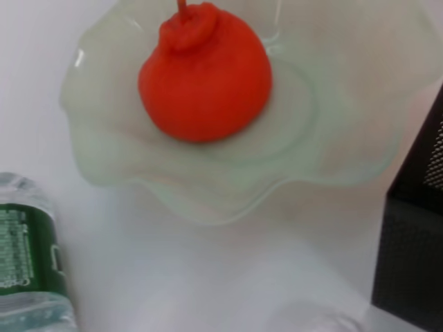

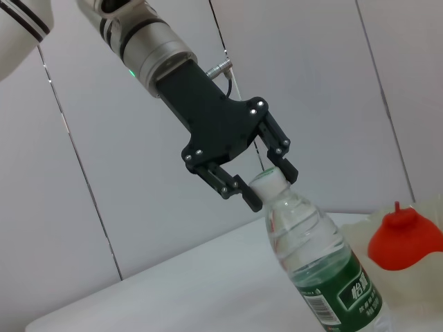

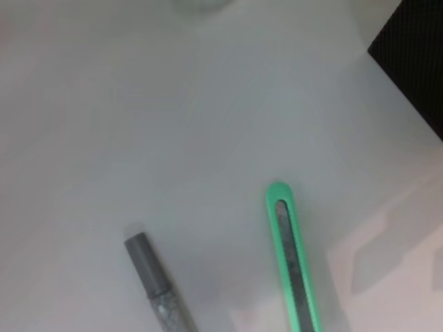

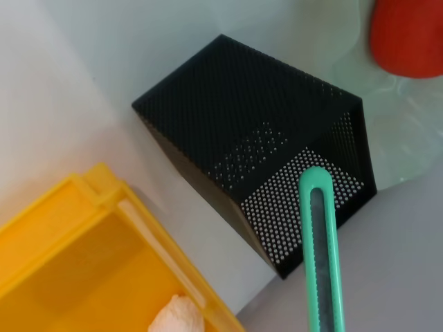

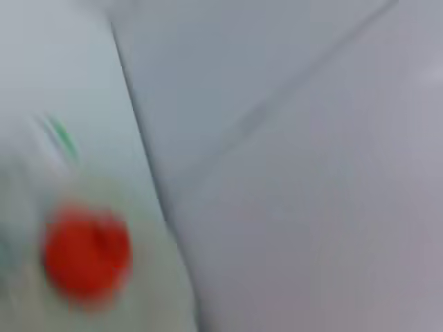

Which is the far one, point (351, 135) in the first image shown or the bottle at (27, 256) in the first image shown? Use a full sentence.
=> Out of point (351, 135) in the first image shown and the bottle at (27, 256) in the first image shown, the one further from the camera is point (351, 135) in the first image shown.
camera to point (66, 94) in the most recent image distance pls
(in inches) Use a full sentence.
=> The estimated depth of point (66, 94) in the most recent image from the camera is 22.3 inches.
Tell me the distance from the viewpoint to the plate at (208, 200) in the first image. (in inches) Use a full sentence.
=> From where the picture was taken, the plate at (208, 200) in the first image is about 10.1 inches away.
